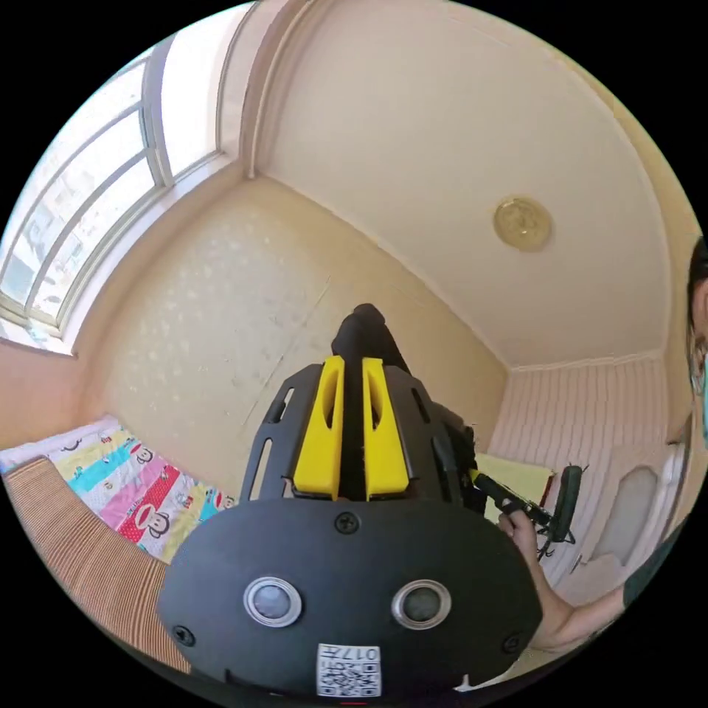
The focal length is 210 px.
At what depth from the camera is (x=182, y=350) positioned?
1079 mm

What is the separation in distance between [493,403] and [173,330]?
3.202m

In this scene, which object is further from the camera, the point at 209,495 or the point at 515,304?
the point at 515,304

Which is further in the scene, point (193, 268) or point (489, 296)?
point (489, 296)

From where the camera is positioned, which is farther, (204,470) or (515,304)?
(515,304)

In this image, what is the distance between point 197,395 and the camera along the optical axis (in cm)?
108.4

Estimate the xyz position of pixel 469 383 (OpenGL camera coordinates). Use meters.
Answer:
(1.200, -0.236, -2.046)

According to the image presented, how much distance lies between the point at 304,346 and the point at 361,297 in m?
0.624

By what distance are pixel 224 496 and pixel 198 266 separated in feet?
5.333

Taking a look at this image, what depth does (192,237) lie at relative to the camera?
1163mm

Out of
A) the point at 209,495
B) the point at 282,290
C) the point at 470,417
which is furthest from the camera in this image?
the point at 470,417

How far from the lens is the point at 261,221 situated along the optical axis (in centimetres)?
139.8

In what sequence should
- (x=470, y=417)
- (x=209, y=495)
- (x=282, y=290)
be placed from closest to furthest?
(x=209, y=495), (x=282, y=290), (x=470, y=417)

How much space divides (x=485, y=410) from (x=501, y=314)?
1101 mm

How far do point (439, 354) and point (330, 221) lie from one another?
161.6cm

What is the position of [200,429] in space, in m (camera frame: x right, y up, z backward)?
(-1.007, -0.437, -1.060)

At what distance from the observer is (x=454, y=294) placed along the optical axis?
75.73 inches

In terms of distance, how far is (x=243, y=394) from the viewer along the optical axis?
1.212 m

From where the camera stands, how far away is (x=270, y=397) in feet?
4.185

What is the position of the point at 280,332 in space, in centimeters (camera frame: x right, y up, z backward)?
(-53.6, 19.9, -136.6)

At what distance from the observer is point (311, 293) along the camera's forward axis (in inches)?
58.74

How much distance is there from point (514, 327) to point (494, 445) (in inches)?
53.47

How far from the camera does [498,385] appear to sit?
7.432ft
